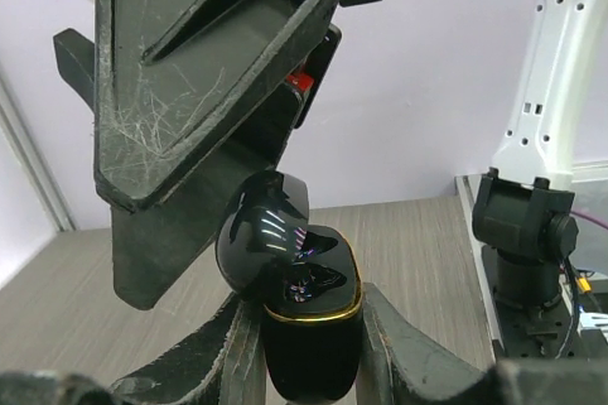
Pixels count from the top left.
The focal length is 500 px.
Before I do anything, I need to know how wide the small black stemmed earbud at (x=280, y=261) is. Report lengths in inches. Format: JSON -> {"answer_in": 0.9}
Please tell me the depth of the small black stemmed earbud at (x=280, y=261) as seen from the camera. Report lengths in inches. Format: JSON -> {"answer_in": 4.0}
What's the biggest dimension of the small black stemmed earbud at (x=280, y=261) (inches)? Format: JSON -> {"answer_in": 2.2}
